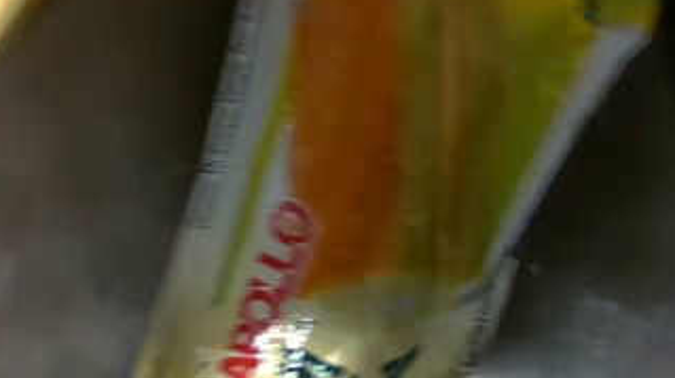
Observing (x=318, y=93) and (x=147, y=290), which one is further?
(x=147, y=290)

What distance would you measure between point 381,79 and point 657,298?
0.188 ft

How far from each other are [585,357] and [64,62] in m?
0.097

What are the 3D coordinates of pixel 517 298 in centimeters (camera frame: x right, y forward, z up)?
(2.9, 11.0, -1.8)

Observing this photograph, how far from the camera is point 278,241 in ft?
0.308

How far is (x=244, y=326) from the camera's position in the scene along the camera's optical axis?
0.316ft

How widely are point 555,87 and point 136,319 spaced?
0.257 feet

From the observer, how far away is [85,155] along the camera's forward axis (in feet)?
0.377

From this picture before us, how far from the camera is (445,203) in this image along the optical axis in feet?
0.295

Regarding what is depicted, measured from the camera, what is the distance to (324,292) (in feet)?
0.309

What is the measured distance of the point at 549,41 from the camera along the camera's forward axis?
0.276 feet

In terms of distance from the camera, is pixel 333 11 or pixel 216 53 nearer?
pixel 333 11

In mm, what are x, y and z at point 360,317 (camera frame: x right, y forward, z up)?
(3, 94, -18)

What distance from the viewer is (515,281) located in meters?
0.109

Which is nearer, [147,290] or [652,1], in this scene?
[652,1]

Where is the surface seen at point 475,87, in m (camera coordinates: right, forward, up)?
(0.017, 0.087, 0.013)

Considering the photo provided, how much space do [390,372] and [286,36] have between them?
48 mm

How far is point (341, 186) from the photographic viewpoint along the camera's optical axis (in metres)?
0.092

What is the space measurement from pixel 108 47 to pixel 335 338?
0.194 feet

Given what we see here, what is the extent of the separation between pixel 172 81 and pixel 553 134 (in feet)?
0.196

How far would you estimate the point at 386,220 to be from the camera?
91 millimetres
